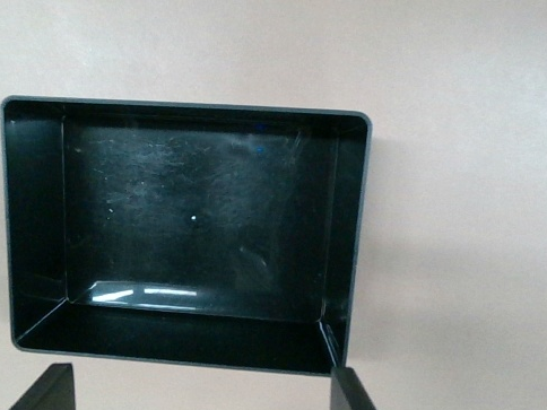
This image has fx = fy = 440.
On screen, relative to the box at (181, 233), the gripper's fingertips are lower.
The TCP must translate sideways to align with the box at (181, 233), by 5 centimeters left.
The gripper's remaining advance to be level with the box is 33 centimeters.
